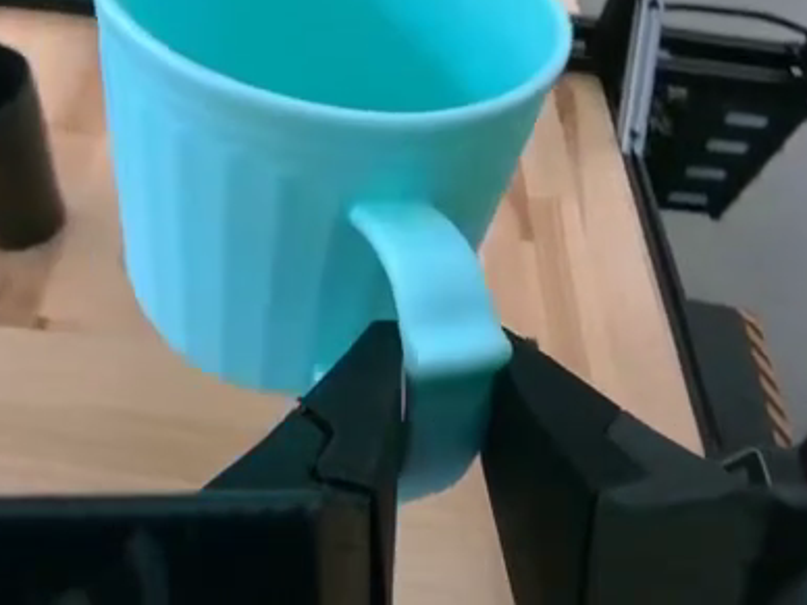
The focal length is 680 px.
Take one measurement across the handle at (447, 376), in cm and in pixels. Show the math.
True size ~ 4.1 cm
Endpoints: (416, 204), (464, 470)
Apparent size = sqrt((464 - 416)**2 + (470 - 204)**2) = 270 px
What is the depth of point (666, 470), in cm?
6.2
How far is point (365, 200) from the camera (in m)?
0.110
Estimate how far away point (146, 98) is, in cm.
10.9
